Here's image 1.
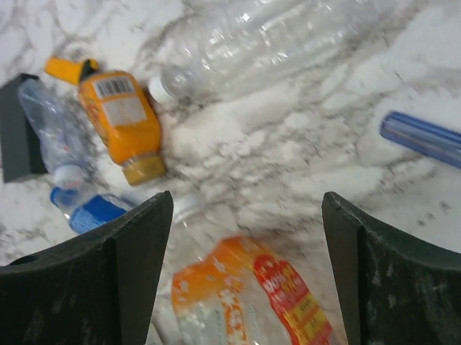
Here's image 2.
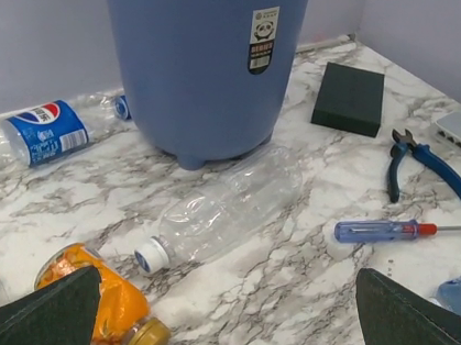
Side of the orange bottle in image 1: left.
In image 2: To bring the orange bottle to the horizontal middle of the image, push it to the right.
